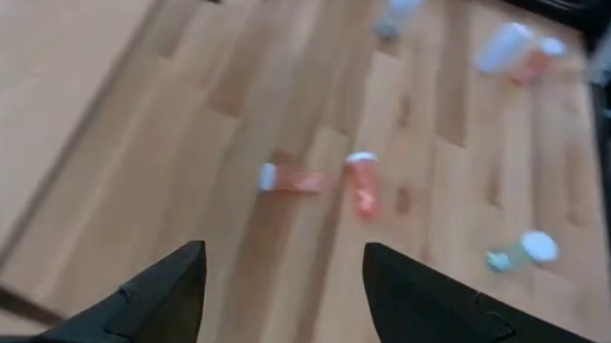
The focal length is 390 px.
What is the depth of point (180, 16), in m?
0.460
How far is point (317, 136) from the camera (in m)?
0.428
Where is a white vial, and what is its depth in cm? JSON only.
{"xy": [534, 249], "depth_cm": 35.3}
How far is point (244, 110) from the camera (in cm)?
42.3
